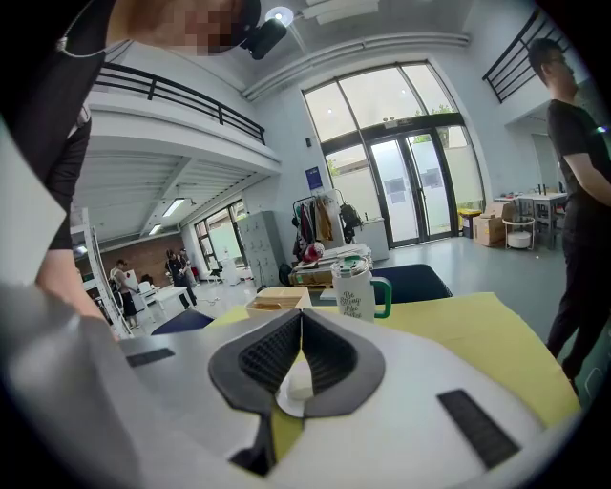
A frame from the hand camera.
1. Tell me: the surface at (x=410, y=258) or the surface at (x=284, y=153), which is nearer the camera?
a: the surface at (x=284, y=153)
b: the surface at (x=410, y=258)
b: the surface at (x=410, y=258)
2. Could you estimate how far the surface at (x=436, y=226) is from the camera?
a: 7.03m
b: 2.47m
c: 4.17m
b: 2.47m
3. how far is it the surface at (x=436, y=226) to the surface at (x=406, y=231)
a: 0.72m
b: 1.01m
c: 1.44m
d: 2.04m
a: 0.72m
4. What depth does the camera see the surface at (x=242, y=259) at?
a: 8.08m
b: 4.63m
b: 4.63m
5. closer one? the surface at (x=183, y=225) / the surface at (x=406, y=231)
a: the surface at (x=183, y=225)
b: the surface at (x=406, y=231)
b: the surface at (x=406, y=231)
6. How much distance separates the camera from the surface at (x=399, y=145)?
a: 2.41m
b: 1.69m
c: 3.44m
a: 2.41m
